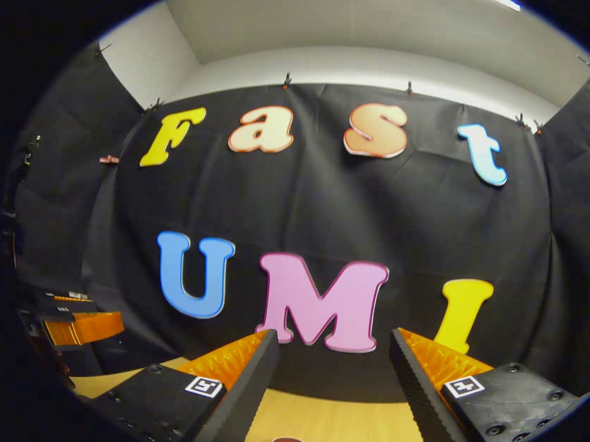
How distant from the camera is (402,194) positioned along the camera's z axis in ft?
1.87

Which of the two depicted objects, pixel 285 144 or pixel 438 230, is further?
pixel 285 144

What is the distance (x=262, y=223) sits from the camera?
24.87 inches

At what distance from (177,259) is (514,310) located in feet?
3.57

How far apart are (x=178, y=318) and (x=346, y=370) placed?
22.96 inches

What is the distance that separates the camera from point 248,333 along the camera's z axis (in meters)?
0.59

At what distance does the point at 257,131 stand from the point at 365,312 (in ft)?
2.35

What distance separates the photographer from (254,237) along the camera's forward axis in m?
0.63

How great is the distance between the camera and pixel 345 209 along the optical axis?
0.60 m

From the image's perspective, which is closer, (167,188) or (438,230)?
(438,230)

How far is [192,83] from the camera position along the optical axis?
1187mm

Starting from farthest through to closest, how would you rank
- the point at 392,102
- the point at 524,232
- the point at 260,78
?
the point at 260,78
the point at 392,102
the point at 524,232

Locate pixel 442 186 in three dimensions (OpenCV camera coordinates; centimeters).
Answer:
(42.7, -12.4, 55.7)

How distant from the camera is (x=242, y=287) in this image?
1.992ft

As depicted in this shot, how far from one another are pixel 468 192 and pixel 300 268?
1.847 feet

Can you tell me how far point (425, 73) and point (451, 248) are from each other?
1.24 m

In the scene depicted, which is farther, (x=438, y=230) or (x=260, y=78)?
(x=260, y=78)

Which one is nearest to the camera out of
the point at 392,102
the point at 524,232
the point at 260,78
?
the point at 524,232

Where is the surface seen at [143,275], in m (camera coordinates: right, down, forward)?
(-0.547, 0.203, 0.653)

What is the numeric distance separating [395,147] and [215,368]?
2.366ft

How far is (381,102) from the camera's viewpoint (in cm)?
69.6

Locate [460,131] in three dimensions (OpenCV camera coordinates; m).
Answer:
(0.577, -0.387, 0.602)

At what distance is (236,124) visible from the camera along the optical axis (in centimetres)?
73.2
